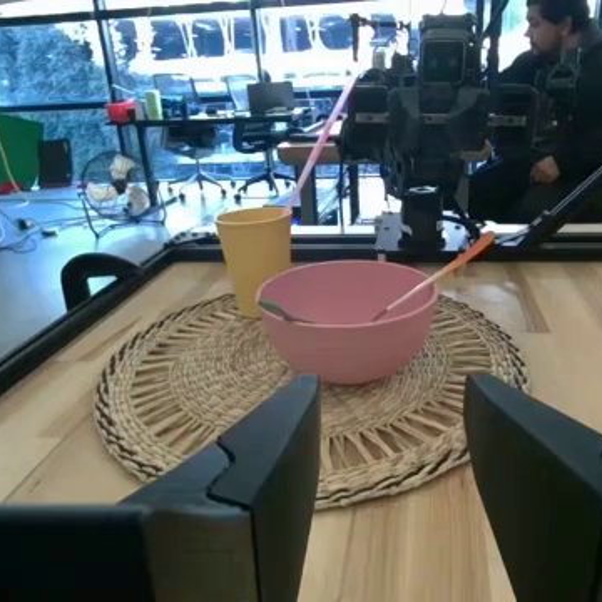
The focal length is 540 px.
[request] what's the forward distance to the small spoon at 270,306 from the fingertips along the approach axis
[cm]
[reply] About 32.7 cm
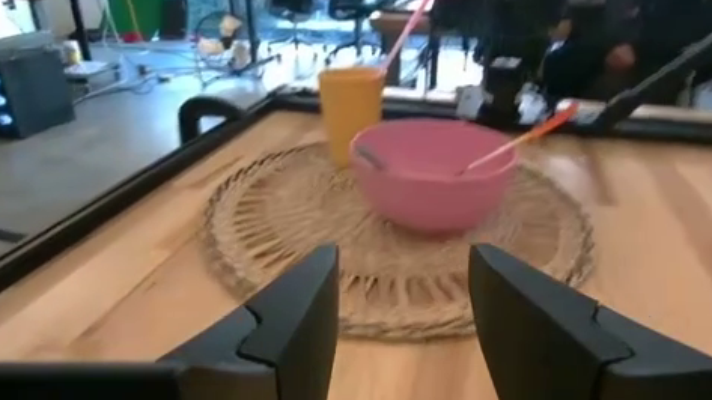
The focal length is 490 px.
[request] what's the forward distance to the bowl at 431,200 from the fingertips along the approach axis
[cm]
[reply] About 27.0 cm
